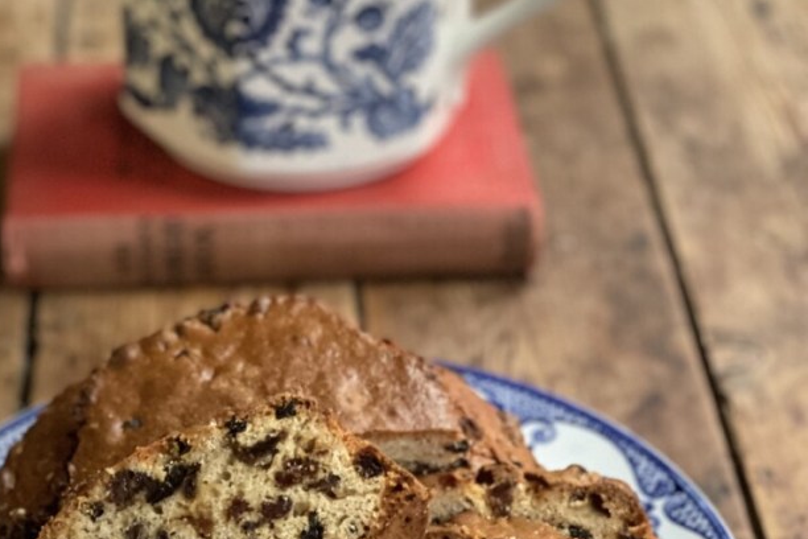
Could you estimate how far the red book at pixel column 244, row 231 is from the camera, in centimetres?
104.4 centimetres
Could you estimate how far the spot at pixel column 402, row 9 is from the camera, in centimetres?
101.8 centimetres
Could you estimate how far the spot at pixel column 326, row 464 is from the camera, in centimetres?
74.8 centimetres
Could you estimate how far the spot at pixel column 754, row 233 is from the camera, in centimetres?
108.1 centimetres
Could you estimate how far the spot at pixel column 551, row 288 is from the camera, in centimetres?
105.0 centimetres
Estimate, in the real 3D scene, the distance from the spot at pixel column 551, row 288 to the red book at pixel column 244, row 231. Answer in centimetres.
12.2 centimetres
